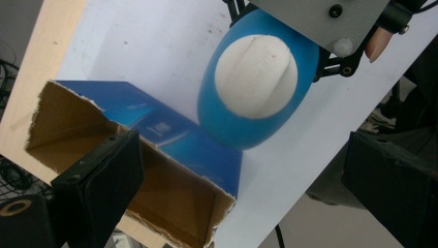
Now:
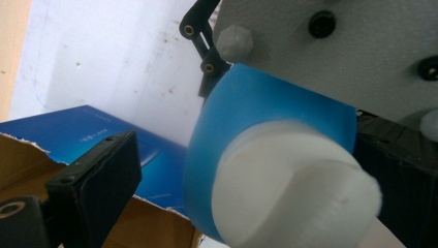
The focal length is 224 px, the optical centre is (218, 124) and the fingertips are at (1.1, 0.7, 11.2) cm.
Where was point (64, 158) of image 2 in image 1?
[115, 118]
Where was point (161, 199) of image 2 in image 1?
[196, 169]
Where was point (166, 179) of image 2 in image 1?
[199, 154]
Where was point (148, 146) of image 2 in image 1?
[179, 125]
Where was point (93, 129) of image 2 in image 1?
[135, 101]
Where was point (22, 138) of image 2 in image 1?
[82, 95]
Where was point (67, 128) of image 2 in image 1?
[114, 96]
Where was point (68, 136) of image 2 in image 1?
[116, 102]
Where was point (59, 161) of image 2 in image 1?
[112, 120]
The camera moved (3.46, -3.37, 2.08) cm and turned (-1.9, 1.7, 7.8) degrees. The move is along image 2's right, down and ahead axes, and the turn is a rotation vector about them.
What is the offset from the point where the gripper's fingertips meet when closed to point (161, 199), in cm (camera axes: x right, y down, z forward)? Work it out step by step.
Match in image 1: (196, 169)
Lens distortion: small
Without the rotation = (196, 169) rotated by (1.9, -1.7, -7.8) degrees = (195, 164)
Shift in y = 164 - 199 = -35 px
Pixels from centre = 164 - 124 = 40 px
Depth = (focal length * move down - pixels from centre * move ahead) / shift = (224 * (-3.37) - 40 * 2.08) / (-35) = (-754.88 - 83.2) / (-35) = -838.08 / (-35) = 23.9 cm
Right of the camera = (x - centre x) * depth / focal length = (161 - 218) * 23.9 / 224 = -6.1 cm
Down from the camera = (y - centre y) * depth / focal length = (199 - 124) * 23.9 / 224 = 8.0 cm
Offset = (right, down, depth) - fingertips = (-6.1, 8.0, 23.9) - (1.1, 0.7, 11.2) = (-7.2, 7.3, 12.7) cm
Would the fingertips close on that exact spot? no
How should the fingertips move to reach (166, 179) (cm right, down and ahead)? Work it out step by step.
Match in image 1: (199, 154)
Lens distortion: small
Without the rotation = (199, 154) rotated by (1.9, -1.7, -7.8) degrees = (196, 149)
Shift in x = 196 - 166 = 30 px
Pixels from centre = 196 - 218 = -22 px
Depth = (focal length * move right - pixels from centre * move ahead) / shift = (224 * 3.46 - (-22) * 2.08) / 30 = (775.04 - (-45.76)) / 30 = 820.8 / 30 = 27.4 cm
Right of the camera = (x - centre x) * depth / focal length = (166 - 218) * 27.4 / 224 = -6.4 cm
Down from the camera = (y - centre y) * depth / focal length = (179 - 124) * 27.4 / 224 = 6.7 cm
Offset = (right, down, depth) - fingertips = (-6.4, 6.7, 27.4) - (1.1, 0.7, 11.2) = (-7.5, 6.0, 16.2) cm
Would the fingertips close on that exact spot? no
